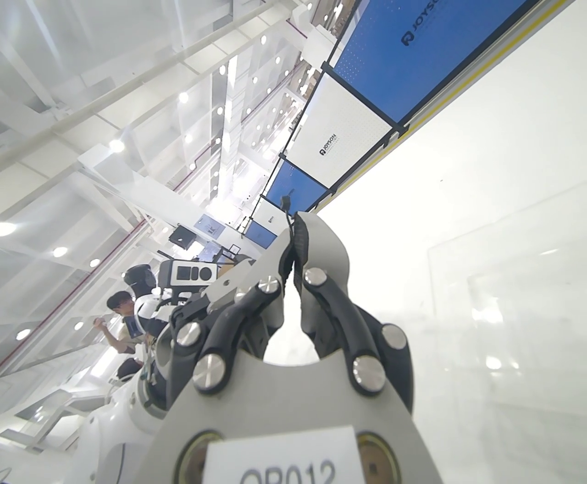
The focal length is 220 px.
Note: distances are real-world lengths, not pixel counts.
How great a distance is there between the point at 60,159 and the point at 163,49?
3.355 meters

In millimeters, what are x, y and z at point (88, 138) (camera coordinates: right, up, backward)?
(-4180, 1862, -4062)

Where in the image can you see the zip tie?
(287,201)

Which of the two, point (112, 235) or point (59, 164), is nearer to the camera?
point (59, 164)

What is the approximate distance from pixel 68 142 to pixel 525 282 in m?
6.265

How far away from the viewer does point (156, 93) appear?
4566 mm

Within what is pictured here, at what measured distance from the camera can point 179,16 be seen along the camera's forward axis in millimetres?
4608

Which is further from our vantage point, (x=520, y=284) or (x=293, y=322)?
(x=293, y=322)

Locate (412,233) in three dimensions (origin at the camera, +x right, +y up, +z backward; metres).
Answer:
(0.155, -0.002, -0.278)

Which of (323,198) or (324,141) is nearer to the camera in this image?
(324,141)

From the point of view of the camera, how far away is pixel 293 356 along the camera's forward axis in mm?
364

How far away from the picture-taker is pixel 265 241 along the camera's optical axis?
4.407m

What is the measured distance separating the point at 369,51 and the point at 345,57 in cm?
20.1

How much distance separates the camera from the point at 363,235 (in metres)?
0.385

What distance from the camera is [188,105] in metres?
5.572

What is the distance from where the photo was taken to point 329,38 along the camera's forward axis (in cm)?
598.2

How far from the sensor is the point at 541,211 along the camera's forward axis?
16.1cm

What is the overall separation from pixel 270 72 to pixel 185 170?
14.217ft
